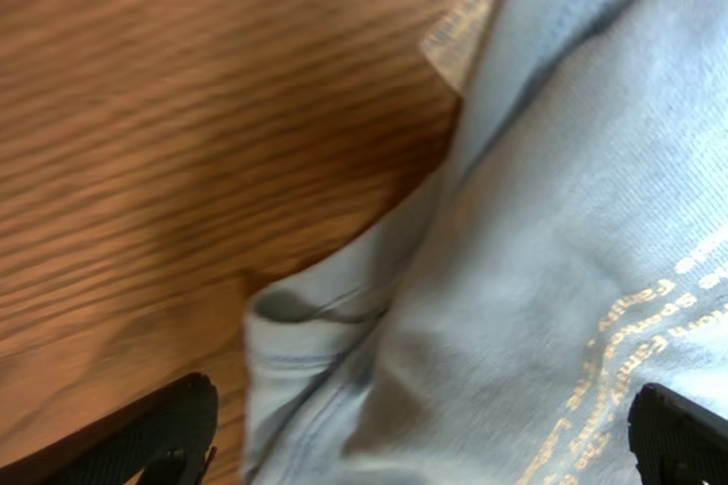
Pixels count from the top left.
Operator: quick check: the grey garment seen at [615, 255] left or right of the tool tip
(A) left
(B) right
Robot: (B) right
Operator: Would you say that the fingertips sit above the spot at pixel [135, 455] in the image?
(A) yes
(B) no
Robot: (A) yes
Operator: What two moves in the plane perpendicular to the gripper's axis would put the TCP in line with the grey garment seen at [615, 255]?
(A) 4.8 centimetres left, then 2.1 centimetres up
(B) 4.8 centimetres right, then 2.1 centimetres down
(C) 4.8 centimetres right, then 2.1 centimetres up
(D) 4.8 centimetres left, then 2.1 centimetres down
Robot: (C) 4.8 centimetres right, then 2.1 centimetres up
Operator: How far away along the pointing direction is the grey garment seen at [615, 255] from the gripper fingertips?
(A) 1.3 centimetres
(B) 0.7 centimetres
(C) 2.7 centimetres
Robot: (C) 2.7 centimetres
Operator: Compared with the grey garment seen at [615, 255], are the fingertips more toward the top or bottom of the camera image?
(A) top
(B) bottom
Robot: (B) bottom
